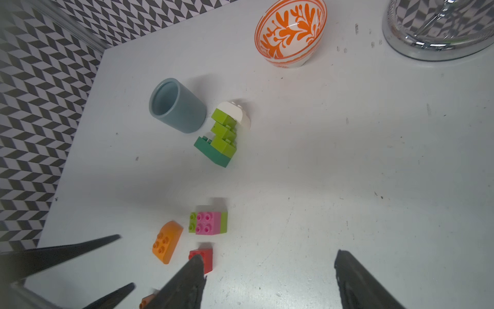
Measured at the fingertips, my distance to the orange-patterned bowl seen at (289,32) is 34.7 cm.
